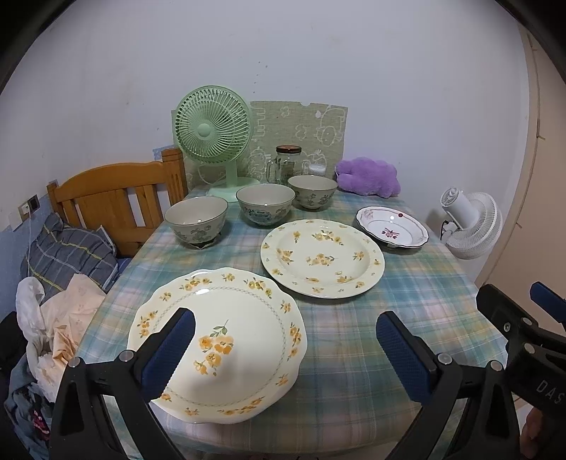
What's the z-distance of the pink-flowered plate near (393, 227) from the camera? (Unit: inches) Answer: The depth of the pink-flowered plate near (393, 227) is 19.0 inches.
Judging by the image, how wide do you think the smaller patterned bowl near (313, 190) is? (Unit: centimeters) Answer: The width of the smaller patterned bowl near (313, 190) is 9.3 centimeters.
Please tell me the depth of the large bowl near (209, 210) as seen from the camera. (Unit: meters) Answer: From where the picture was taken, the large bowl near (209, 210) is about 0.430 meters away.
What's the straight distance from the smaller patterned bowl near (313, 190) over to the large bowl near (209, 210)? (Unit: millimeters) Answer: The vector from the smaller patterned bowl near (313, 190) to the large bowl near (209, 210) has a length of 235 millimeters.
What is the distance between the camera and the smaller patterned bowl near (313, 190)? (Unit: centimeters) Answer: The smaller patterned bowl near (313, 190) is at a depth of 48.2 centimeters.
